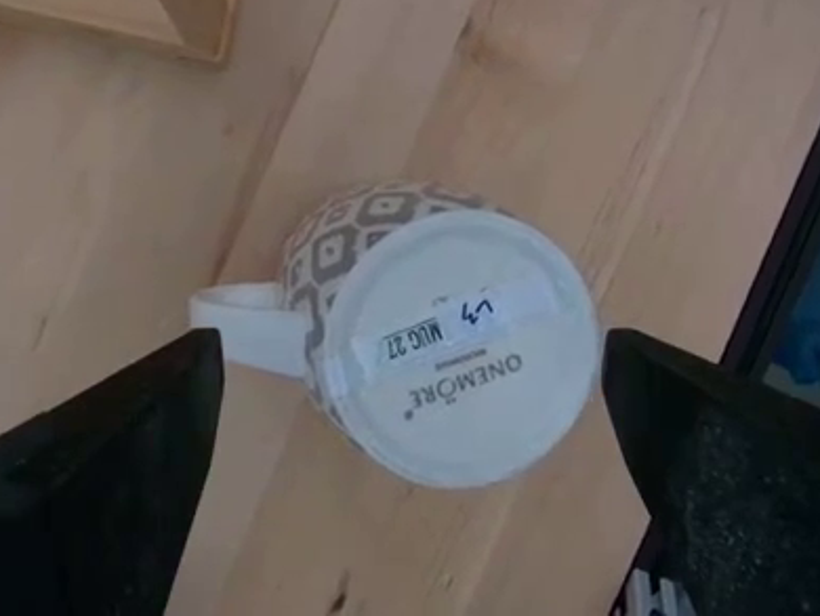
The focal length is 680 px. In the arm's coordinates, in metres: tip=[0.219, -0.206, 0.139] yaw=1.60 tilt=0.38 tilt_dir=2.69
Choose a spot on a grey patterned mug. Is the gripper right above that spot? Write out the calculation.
Grey patterned mug: at (451, 343)
Spot straight below the gripper: (371, 327)
Offset right in the picture ≈ 0.019 m
Offset up in the picture ≈ -0.005 m
Picture right, in the arm's axes = (cos(yaw), sin(yaw)) = (cos(1.60), sin(1.60)) = (-0.029, 1.000)
Picture up, in the arm's axes = (-sin(yaw), cos(yaw)) = (-1.000, -0.029)
Move = offset right × picture right + offset up × picture up = 0.019 × (-0.029, 1.000) + (-0.005) × (-1.000, -0.029) = (0.004, 0.019) m
Target = tip + move = (0.219, -0.206) + (0.004, 0.019) = (0.223, -0.187) m
Length of the move = √(0.004² + 0.019²) = 0.019 m
Lined up (within 0.02 m)? 0.019 < 0.02, so yes
